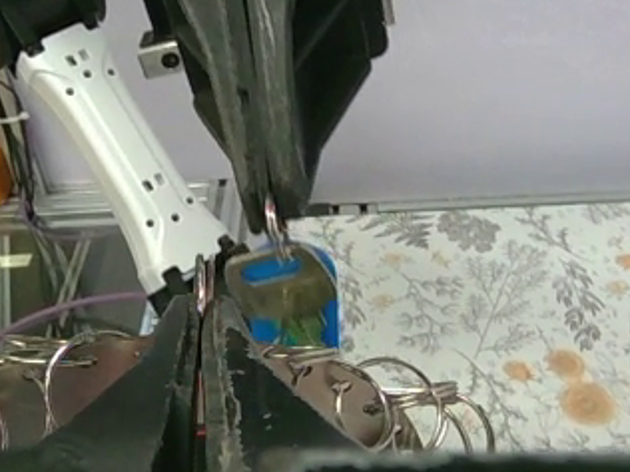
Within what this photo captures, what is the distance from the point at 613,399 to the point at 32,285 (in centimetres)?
53.4

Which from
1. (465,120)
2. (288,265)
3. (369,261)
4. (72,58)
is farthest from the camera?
(465,120)

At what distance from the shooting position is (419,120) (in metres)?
0.834

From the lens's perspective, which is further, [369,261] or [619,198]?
[619,198]

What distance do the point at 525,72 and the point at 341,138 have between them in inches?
7.62

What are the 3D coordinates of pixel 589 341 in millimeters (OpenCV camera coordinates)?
(222, 86, 676)

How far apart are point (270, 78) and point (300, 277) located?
0.046 metres

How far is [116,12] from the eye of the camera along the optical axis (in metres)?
0.750

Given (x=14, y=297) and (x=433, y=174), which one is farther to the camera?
(x=433, y=174)

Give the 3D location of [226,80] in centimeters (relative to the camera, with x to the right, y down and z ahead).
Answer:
(-2.0, -3.6, 17.7)

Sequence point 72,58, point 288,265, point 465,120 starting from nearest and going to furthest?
1. point 288,265
2. point 72,58
3. point 465,120

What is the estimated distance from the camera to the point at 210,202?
2.790 feet

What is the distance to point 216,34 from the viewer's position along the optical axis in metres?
0.179

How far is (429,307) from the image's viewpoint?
28.12 inches

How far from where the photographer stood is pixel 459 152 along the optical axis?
2.821 feet

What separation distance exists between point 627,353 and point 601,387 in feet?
0.146

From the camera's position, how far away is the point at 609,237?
0.772 meters

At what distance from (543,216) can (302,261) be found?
0.664 meters

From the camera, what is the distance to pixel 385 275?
74.9 cm

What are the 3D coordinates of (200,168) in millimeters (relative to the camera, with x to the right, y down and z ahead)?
(-130, -77, 876)

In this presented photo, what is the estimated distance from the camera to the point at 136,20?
75.6cm

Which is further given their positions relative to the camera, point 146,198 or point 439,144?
point 439,144

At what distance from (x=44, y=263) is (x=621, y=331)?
1.790 feet
